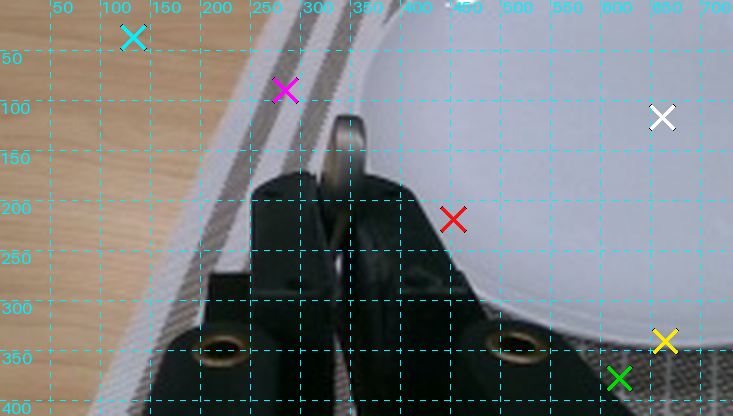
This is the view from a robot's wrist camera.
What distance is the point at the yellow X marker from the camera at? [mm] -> 230
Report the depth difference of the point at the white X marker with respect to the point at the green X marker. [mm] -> 49
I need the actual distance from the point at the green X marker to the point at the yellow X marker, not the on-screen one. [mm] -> 22
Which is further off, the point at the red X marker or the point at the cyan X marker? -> point at the cyan X marker
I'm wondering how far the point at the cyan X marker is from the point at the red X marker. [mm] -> 202
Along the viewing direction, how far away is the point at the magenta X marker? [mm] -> 329
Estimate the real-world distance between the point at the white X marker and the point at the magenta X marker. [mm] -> 156
